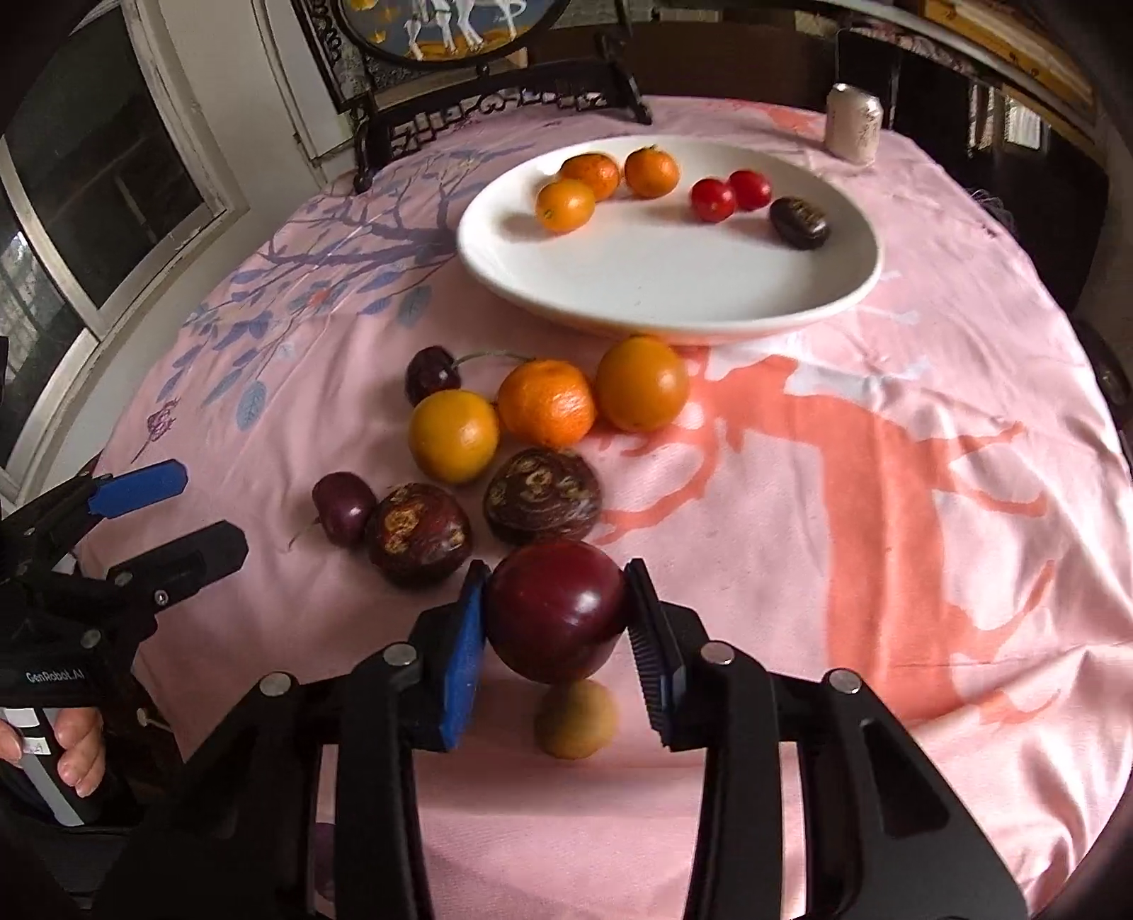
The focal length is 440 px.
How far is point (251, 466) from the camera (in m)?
0.206
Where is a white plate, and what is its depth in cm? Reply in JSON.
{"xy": [836, 298], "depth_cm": 16.0}
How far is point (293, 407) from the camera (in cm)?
22.3
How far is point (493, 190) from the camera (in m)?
0.260
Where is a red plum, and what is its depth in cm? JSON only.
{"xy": [554, 610], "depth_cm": 9.9}
